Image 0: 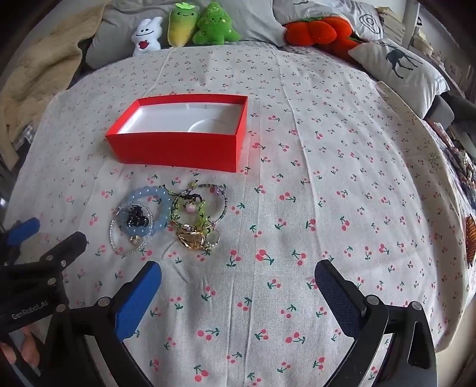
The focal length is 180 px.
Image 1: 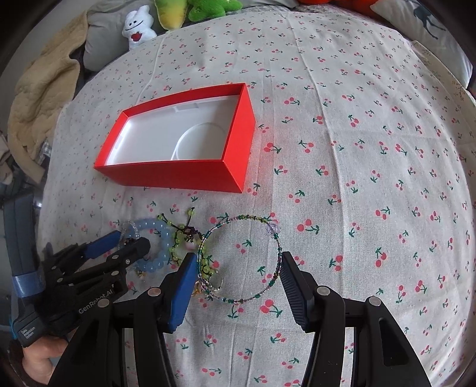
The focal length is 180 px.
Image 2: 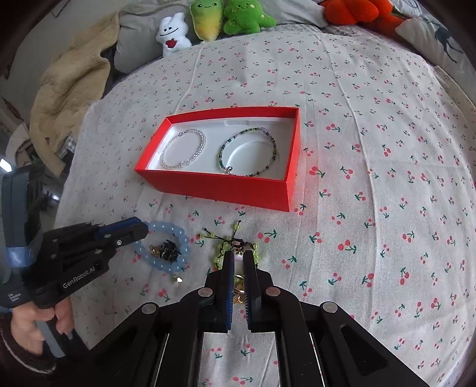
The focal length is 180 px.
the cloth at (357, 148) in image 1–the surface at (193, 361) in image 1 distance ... 268mm
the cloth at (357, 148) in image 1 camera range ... 155mm
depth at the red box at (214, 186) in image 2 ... 172mm
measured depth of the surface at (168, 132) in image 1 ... 176mm
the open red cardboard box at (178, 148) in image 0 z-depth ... 193mm
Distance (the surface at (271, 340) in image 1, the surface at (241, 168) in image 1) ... 152mm
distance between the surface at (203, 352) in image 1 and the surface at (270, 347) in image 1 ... 62mm
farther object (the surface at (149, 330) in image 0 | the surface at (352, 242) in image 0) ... the surface at (352, 242) in image 0
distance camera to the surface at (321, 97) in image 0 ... 322mm
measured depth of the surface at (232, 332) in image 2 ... 145mm
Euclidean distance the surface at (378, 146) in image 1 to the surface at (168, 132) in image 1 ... 232mm
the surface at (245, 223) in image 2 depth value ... 186mm
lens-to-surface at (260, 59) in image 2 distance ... 274mm
